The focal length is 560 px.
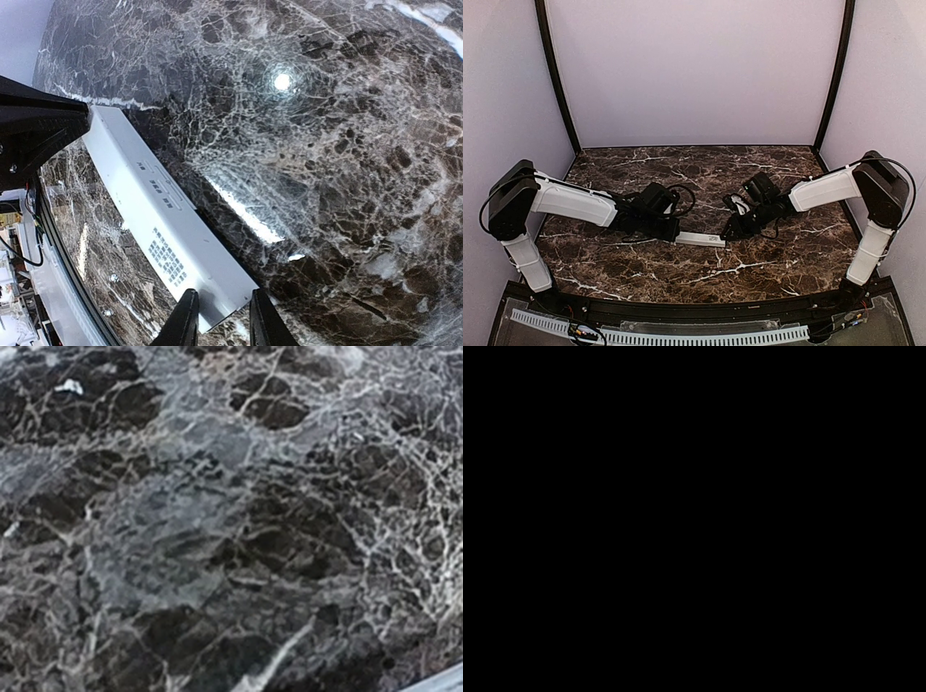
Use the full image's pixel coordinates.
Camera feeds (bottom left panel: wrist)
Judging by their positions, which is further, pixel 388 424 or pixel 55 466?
pixel 388 424

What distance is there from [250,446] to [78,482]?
0.135 ft

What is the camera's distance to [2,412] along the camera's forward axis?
0.389ft

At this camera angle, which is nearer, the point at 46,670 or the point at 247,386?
the point at 46,670

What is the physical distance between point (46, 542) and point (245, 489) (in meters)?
0.047

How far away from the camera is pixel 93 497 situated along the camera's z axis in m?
0.121

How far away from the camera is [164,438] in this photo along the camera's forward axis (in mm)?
128

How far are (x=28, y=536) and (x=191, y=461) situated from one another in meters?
0.040

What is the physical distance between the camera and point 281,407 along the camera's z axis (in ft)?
0.451

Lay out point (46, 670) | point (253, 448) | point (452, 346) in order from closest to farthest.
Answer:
point (46, 670)
point (253, 448)
point (452, 346)

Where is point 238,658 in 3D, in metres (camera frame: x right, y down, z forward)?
(0.002, 0.031, 0.124)

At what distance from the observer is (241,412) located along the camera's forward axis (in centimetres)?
13.4

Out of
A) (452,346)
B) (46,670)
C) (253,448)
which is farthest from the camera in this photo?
(452,346)

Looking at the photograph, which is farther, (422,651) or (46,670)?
(422,651)

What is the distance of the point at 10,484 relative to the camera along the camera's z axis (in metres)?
0.117

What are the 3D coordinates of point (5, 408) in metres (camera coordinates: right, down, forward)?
(-0.051, -0.025, 0.119)

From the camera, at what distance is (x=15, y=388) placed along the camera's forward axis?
4.74 inches

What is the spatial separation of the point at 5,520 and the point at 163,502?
0.035 m

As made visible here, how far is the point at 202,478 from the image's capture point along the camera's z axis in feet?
0.422

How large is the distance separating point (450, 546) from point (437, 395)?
43 millimetres

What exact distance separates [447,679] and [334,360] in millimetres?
86

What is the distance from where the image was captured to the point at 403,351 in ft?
0.497

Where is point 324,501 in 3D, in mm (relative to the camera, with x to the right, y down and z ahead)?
(23, -4, 136)
